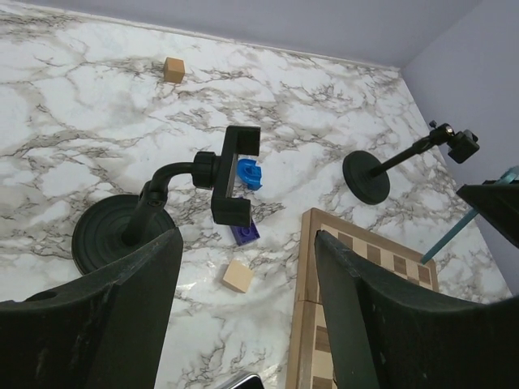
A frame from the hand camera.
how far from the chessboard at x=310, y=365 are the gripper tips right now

Approximately 12 inches.

